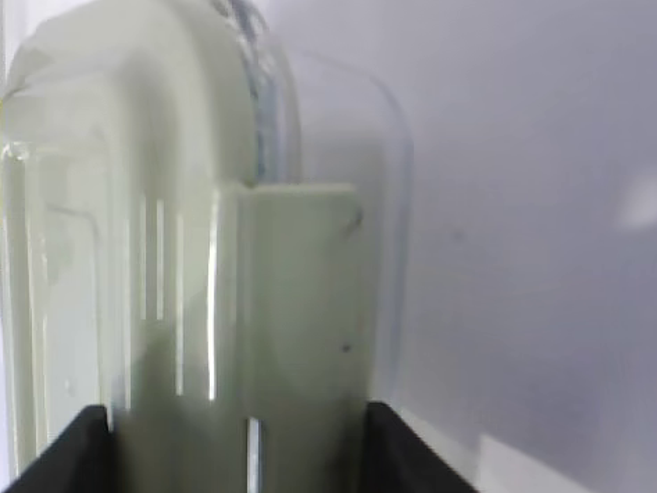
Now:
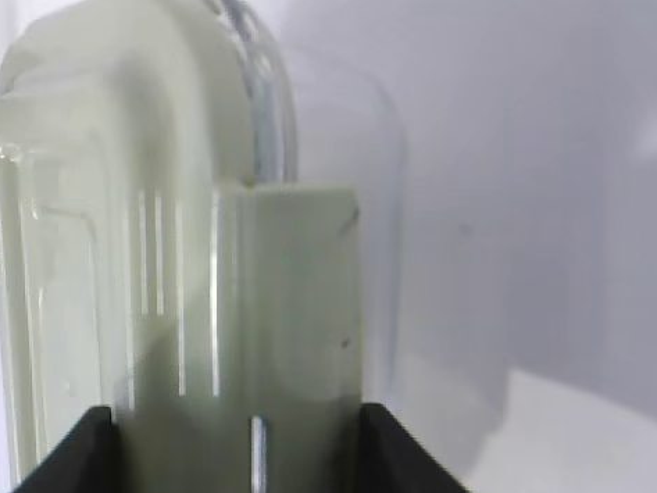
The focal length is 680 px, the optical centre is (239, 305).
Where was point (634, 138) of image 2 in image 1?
[635, 129]
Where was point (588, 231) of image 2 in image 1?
[584, 233]
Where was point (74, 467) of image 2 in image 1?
on the gripper
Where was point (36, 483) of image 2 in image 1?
on the gripper
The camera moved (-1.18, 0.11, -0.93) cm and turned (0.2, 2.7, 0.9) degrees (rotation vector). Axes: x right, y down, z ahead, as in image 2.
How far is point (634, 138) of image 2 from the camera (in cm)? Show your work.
Same point in image 1: (635, 129)
Lens distortion: small
Corrected for the turn = (635, 129) rotated by (-0.2, -2.7, -0.9) degrees = (590, 130)
Disparity in x = 590 - 634 = -44 px
Pixels from centre = 590 - 239 = 351 px
Depth = (focal length * move right - pixels from centre * move ahead) / disparity = (680 * (-1.18) - 351 * (-0.93)) / (-44) = (-802.4 - (-326.43)) / (-44) = -475.97 / (-44) = 10.8 cm
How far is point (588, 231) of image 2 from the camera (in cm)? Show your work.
Same point in image 1: (584, 233)
Lens distortion: small
Corrected for the turn = (584, 233) rotated by (-0.2, -2.7, -0.9) degrees = (543, 232)
Disparity in x = 543 - 588 = -45 px
Pixels from centre = 543 - 239 = 304 px
Depth = (focal length * move right - pixels from centre * move ahead) / disparity = (680 * (-1.18) - 304 * (-0.93)) / (-45) = (-802.4 - (-282.72)) / (-45) = -519.68 / (-45) = 11.5 cm
